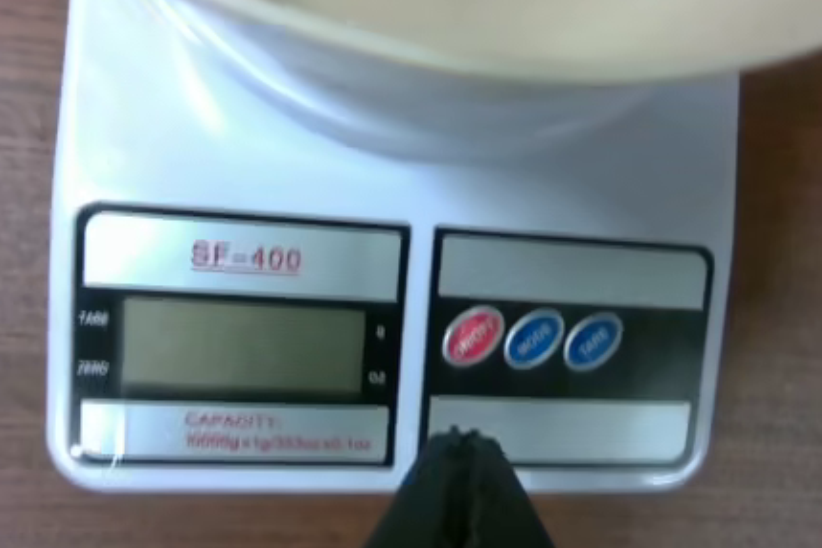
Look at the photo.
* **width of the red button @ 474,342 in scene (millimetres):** 11
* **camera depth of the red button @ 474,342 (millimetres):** 143
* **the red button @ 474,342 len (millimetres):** 16
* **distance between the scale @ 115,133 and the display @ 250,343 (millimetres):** 52
